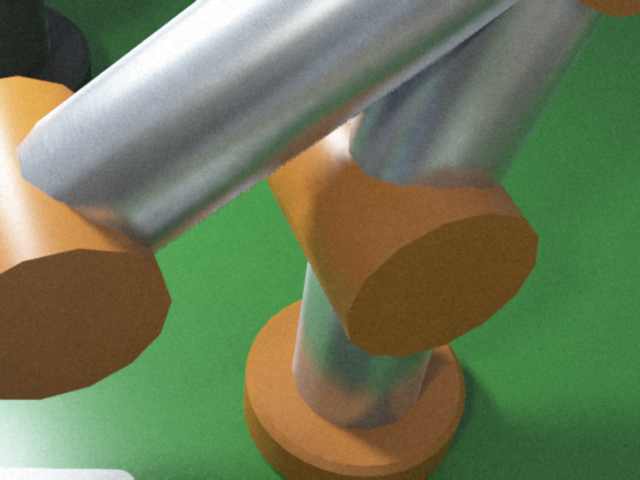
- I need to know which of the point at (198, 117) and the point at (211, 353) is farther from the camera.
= point at (211, 353)
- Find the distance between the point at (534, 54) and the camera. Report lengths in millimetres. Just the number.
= 424
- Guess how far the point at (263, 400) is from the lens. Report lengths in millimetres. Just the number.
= 608
